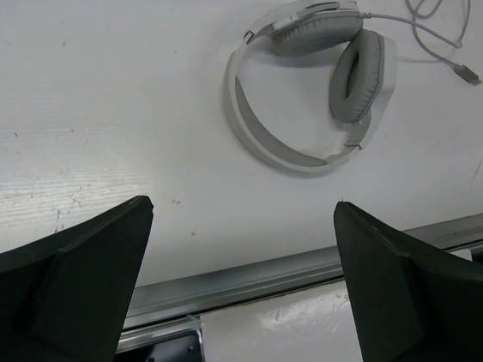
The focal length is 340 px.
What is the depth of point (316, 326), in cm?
40.6
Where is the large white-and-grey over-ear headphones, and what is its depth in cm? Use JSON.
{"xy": [310, 25], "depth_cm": 37.0}
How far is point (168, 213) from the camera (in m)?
0.375
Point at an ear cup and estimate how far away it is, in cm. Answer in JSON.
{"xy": [356, 79], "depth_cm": 41.0}
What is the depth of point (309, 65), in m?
0.464
